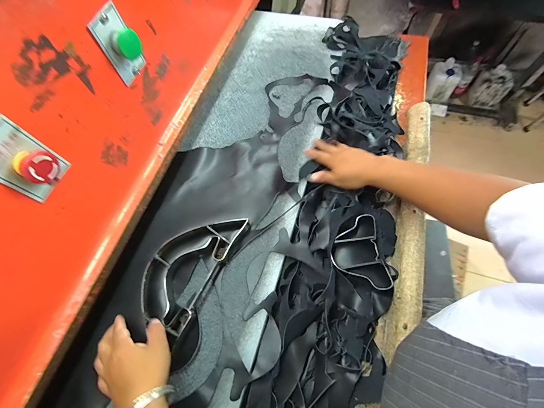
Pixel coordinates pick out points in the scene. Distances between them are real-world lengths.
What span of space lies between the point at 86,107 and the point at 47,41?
7.9cm

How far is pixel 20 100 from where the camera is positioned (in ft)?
0.899

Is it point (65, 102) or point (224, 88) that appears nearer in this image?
point (65, 102)

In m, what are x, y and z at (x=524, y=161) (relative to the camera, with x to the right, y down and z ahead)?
(1.840, -0.308, 1.840)

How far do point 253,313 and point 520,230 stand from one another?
1.190 feet

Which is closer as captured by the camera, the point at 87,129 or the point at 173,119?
the point at 87,129

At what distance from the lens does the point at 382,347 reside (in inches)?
15.99

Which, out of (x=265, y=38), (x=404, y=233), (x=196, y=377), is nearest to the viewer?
(x=196, y=377)

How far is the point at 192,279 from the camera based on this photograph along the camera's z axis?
1.507 ft

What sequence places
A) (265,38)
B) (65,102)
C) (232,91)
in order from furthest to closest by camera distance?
(265,38) → (232,91) → (65,102)

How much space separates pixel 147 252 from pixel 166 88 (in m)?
0.321

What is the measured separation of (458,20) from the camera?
169.3 centimetres

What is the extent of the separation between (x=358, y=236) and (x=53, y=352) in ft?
1.660

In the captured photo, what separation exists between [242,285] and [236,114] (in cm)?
41.0

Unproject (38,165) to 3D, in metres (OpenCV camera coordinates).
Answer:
(-0.261, -0.043, 0.283)

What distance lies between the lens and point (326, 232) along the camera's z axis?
0.480 m

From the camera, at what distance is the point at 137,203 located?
45.8 cm

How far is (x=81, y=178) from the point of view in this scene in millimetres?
361

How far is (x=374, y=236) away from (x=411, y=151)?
217mm

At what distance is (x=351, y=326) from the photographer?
1.367 ft

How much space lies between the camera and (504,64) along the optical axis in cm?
179.6

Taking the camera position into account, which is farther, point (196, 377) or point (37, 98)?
point (196, 377)

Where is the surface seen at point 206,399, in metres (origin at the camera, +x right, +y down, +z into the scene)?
(-0.097, 0.290, 0.375)
